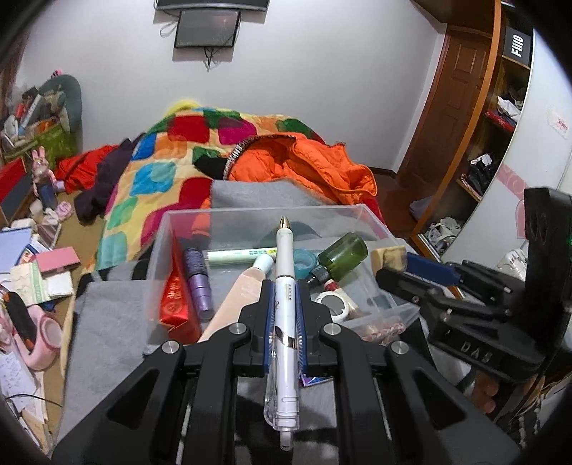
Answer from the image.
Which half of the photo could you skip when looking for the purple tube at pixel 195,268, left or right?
right
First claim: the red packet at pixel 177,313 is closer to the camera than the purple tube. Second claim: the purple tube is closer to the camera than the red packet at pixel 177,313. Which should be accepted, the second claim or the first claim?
the first claim
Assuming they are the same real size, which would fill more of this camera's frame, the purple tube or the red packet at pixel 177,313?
the red packet
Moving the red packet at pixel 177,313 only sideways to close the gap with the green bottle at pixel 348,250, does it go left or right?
right
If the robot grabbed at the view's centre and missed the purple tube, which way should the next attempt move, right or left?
left
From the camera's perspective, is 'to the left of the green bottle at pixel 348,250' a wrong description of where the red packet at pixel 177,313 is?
no
